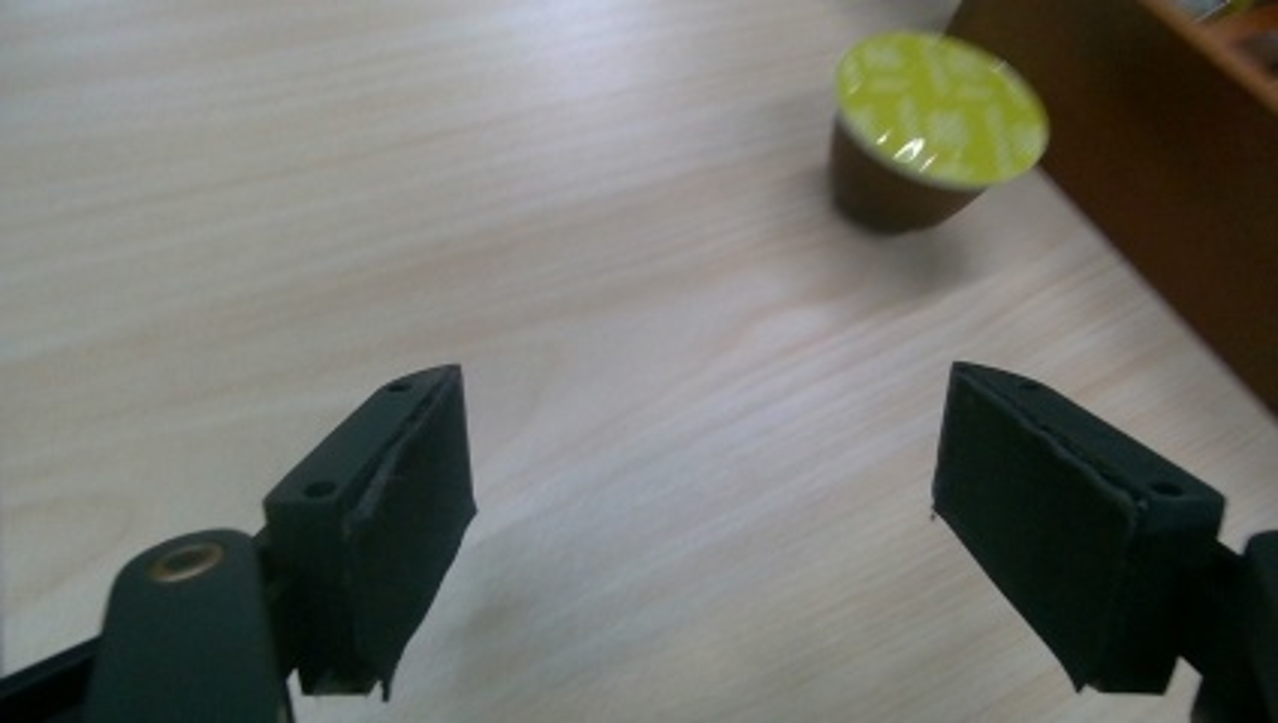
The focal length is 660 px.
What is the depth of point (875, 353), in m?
0.17
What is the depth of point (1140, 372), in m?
0.17
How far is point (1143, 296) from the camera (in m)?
0.18
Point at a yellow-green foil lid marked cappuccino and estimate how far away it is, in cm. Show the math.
Location: (941, 112)
Edges: (842, 62), (1036, 159)
Size in pixels = sqrt((1036 - 842)^2 + (159 - 62)^2) = 217 px
Physical size: about 5.1 cm
Depth = focal length * physical size / size in pixels = 660 * 5.1 / 217 = 15.5 cm
